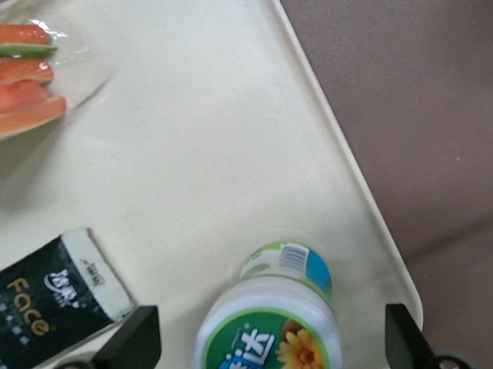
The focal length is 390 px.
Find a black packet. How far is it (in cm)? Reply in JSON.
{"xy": [43, 300], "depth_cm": 19.3}
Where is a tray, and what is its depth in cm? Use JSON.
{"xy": [196, 135], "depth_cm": 21.0}
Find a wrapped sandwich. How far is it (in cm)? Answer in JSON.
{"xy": [17, 77], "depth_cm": 19.0}
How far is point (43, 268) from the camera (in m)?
0.193
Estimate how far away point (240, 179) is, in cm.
21.1
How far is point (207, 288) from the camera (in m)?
0.217
